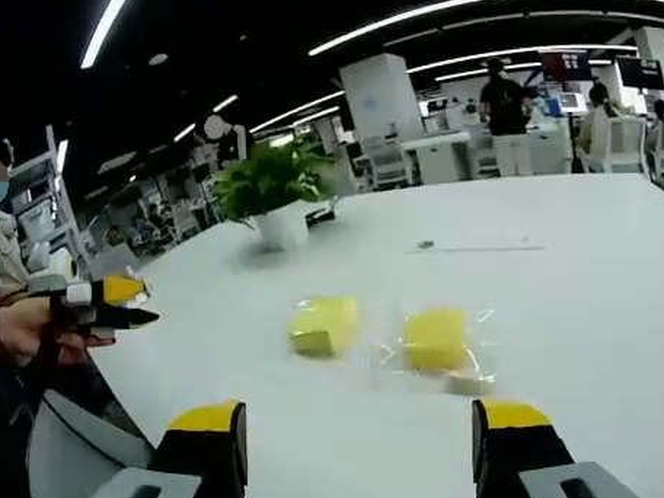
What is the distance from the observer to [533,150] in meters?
2.356

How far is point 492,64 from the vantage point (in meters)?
2.201

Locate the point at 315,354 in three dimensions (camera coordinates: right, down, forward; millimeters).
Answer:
(-25, 147, 414)

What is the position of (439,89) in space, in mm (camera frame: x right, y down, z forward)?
(2097, -3306, 5421)

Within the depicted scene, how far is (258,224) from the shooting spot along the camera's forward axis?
91.6cm

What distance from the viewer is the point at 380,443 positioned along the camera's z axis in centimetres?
24.7

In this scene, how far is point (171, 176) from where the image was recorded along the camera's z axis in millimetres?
5722

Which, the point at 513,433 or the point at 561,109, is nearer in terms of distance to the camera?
the point at 513,433

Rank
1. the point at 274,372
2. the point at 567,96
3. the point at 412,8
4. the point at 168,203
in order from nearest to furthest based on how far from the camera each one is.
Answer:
the point at 274,372
the point at 567,96
the point at 412,8
the point at 168,203

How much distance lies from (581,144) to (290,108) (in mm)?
5110

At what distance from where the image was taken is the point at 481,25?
13.408 ft

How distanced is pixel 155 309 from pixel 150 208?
5749mm

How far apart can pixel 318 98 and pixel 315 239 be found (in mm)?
5501

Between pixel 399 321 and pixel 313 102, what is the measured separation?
601.0 cm

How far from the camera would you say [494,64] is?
7.182 feet

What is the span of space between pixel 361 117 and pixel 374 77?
2.730ft

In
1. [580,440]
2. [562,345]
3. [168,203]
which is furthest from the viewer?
[168,203]

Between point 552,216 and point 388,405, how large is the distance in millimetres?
583

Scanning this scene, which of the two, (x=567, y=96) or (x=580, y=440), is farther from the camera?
(x=567, y=96)

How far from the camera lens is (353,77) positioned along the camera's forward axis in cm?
529.1

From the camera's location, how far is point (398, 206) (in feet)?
3.314

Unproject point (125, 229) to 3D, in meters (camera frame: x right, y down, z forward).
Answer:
(-4.202, -0.469, 5.248)

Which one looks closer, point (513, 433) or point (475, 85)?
point (513, 433)
